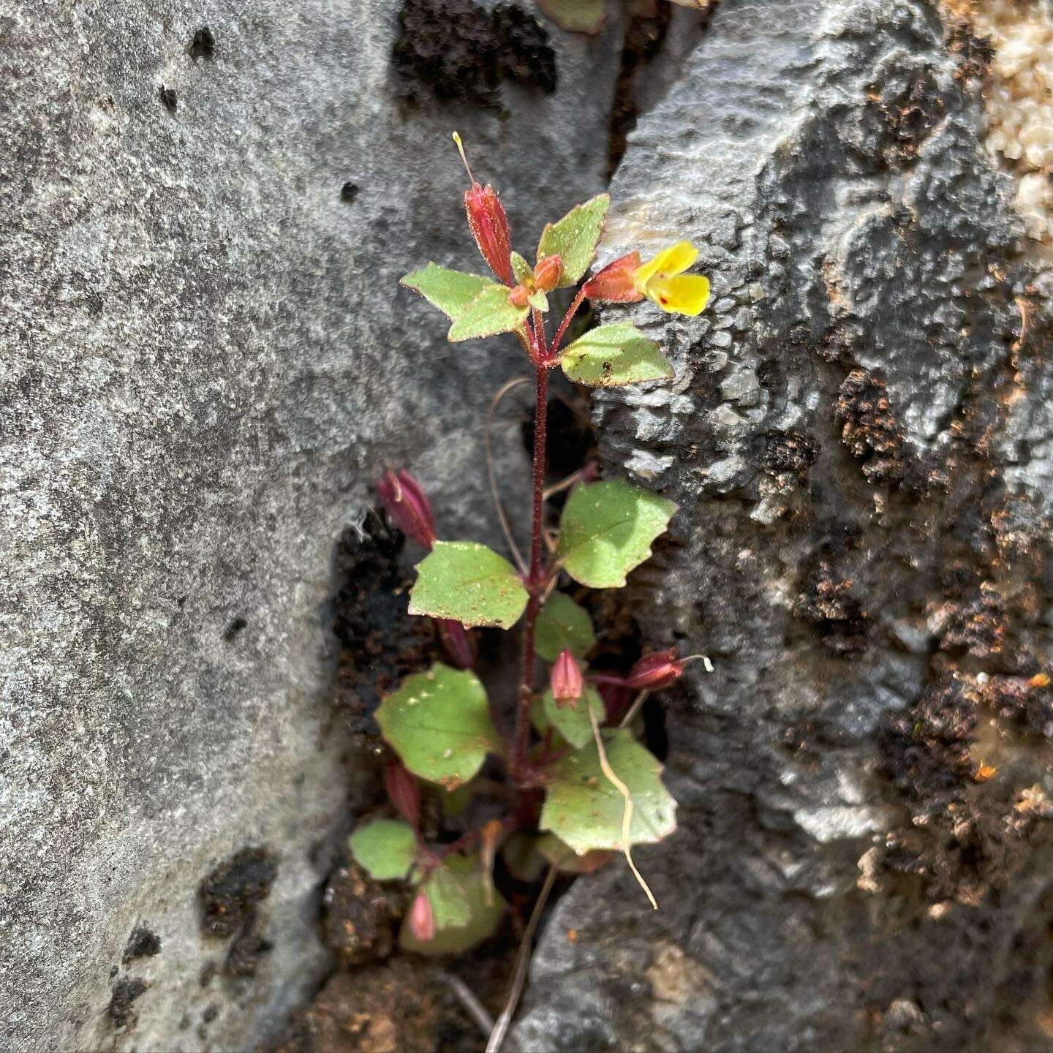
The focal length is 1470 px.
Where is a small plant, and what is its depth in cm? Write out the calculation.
Position in the image: (476, 583)
Edges: (482, 936), (577, 210)
Size in pixels = √((577 − 482)² + (936 − 210)²) = 732 px
Actual size ≈ 8.1 cm
Distance = focal length × actual size / size in pixels = 1470 × 8.1 / 732 = 16.3 cm
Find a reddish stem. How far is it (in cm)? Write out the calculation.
Position in the image: (534, 559)
Edges: (518, 777), (540, 332)
Size in pixels = √((540 − 518)² + (777 − 332)²) = 446 px
Actual size ≈ 4.9 cm
Distance = focal length × actual size / size in pixels = 1470 × 4.9 / 446 = 16.2 cm
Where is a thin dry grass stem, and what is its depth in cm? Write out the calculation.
Position in the image: (629, 804)
Edges: (589, 706), (654, 908)
Size in pixels = √((654 − 589)² + (908 − 706)²) = 212 px
Actual size ≈ 2.3 cm
Distance = focal length × actual size / size in pixels = 1470 × 2.3 / 212 = 15.9 cm
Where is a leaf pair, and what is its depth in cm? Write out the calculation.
Position in the image: (580, 552)
Edges: (409, 609), (675, 505)
Size in pixels = √((675 − 409)² + (609 − 505)²) = 286 px
Actual size ≈ 3.0 cm
Distance = focal length × actual size / size in pixels = 1470 × 3.0 / 286 = 15.4 cm
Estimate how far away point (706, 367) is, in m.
0.156
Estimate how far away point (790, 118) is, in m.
0.160
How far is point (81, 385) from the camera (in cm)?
14.3
